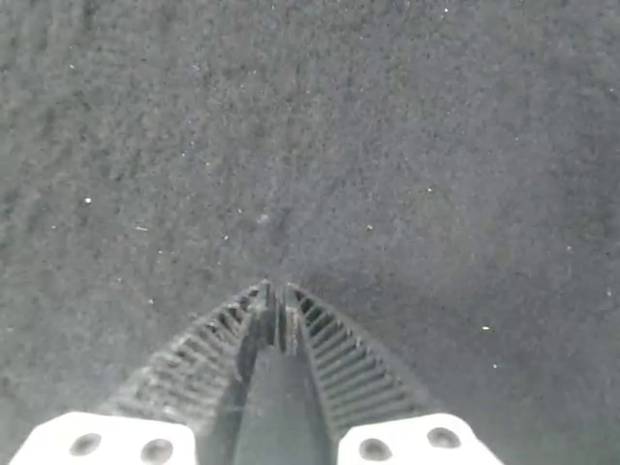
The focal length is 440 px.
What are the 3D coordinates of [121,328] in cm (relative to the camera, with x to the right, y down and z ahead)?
(-5.8, 3.2, 14.0)

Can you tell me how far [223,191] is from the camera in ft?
0.506

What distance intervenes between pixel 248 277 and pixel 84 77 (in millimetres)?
97

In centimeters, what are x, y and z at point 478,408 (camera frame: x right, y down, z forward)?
(6.1, 6.4, 15.5)

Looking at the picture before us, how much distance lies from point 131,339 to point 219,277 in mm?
33

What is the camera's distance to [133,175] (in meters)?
0.154

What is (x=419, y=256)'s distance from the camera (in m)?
0.159

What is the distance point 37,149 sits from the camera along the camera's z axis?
161 mm

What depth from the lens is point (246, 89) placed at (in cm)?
16.2

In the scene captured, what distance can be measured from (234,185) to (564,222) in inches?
4.66

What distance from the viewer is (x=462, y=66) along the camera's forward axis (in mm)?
163

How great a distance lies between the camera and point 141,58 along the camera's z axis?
0.162 metres

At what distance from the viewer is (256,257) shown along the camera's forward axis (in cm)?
14.5

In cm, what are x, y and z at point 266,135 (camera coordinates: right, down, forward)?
(-1.4, -3.4, 16.0)

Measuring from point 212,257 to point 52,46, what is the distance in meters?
0.100

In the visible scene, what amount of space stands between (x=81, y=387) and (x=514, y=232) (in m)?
0.154

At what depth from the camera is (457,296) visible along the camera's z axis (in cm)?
15.9

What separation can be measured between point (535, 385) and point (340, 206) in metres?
0.093
